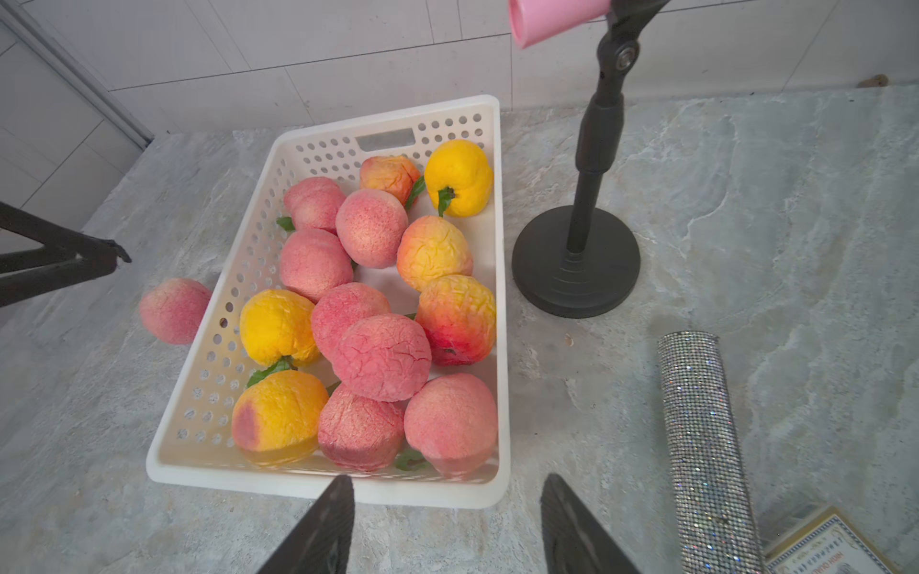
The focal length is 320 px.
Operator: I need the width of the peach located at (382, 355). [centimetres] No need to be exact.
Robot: 6
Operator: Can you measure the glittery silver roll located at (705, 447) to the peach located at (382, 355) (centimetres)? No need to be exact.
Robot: 21
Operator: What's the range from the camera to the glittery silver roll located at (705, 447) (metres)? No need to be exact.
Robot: 0.20
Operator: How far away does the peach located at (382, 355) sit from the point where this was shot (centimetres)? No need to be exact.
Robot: 21
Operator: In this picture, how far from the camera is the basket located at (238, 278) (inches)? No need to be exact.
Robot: 12
